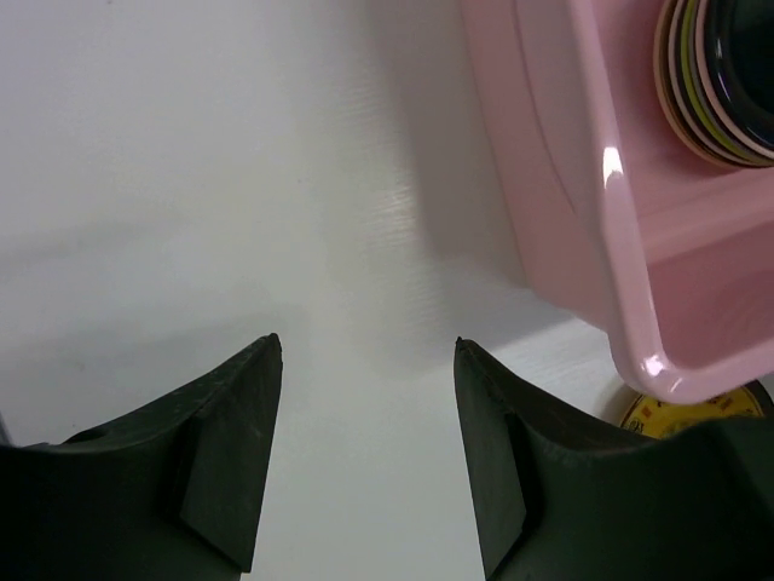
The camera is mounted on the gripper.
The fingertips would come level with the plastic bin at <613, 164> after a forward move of 66 millimeters.
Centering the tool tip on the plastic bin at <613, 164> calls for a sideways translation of 90 millimeters right.
